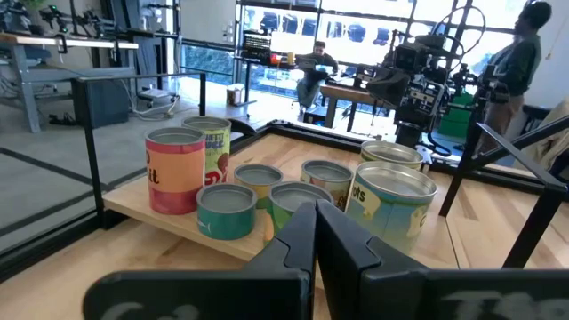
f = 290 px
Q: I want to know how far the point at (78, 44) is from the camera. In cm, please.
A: 276.5
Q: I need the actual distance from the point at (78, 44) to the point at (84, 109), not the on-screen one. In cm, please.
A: 324.4
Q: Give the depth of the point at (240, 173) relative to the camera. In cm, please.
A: 38.0
